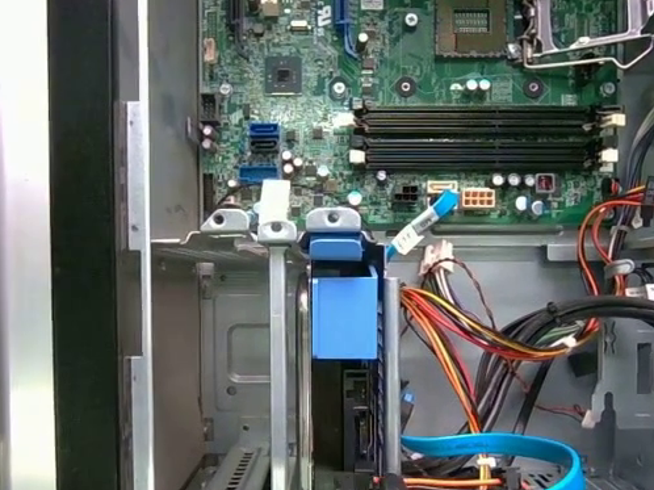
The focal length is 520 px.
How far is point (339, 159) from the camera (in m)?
0.305
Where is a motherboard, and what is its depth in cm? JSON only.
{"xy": [376, 91], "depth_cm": 30.5}
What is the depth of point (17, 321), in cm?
32.5
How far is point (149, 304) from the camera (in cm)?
15.9
